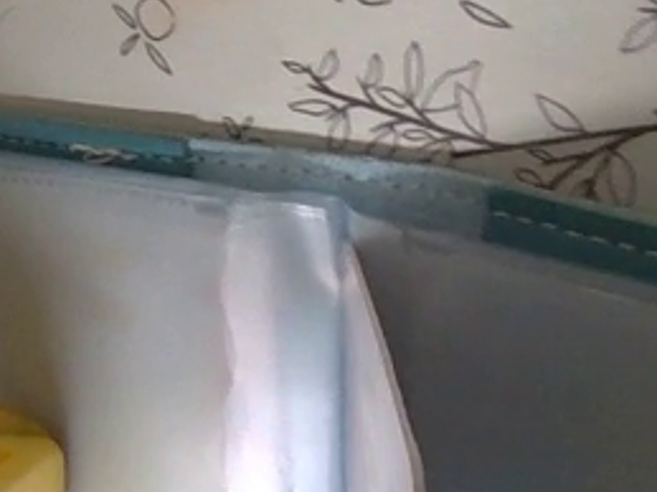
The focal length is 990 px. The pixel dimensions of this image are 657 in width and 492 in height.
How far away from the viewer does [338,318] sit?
12.2 centimetres

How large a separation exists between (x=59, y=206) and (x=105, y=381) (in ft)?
0.09

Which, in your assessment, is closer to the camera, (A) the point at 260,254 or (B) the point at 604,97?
(B) the point at 604,97

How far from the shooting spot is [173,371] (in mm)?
138

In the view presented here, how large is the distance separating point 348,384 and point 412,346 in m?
0.01

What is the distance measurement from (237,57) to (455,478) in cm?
5.8

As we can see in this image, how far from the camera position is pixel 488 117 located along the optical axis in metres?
0.11

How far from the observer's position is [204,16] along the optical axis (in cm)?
12.5

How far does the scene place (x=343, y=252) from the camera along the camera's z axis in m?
0.12

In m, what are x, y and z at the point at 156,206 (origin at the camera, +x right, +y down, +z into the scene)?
(-0.023, -0.005, 0.133)

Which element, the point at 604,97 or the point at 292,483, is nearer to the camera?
the point at 604,97

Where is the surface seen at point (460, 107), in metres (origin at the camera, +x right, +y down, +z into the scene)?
(0.015, -0.015, 0.111)

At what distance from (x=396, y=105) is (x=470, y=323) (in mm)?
26

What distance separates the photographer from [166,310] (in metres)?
0.14

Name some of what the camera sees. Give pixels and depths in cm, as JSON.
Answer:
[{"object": "thin pinkish leaf", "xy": [389, 478], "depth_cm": 11.3}]

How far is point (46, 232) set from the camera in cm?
14.5

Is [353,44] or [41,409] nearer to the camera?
[353,44]

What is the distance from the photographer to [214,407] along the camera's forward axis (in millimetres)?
136
